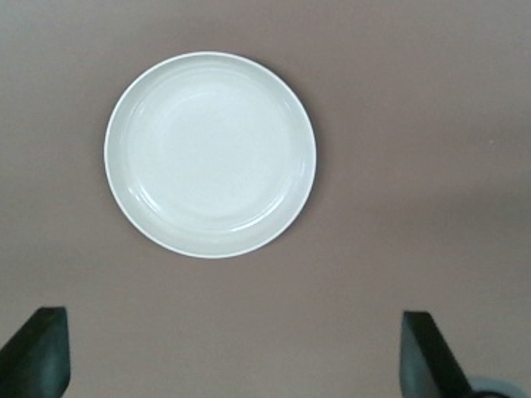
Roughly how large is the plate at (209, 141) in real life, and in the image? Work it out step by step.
Real span ≈ 20.0 cm
Edges: (104, 155), (315, 155)
Span in the image = 315 − 104 = 211 px
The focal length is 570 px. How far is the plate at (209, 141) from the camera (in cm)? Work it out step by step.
Depth = focal length × real span ÷ span in the image = 570 × 20.0 ÷ 211 = 54.0 cm
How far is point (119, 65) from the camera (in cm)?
54.6
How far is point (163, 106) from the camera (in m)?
0.543
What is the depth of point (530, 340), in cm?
58.2
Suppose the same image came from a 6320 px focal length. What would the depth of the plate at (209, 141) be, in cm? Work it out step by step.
Depth = focal length × real span ÷ span in the image = 6320 × 20.0 ÷ 211 = 599.1 cm
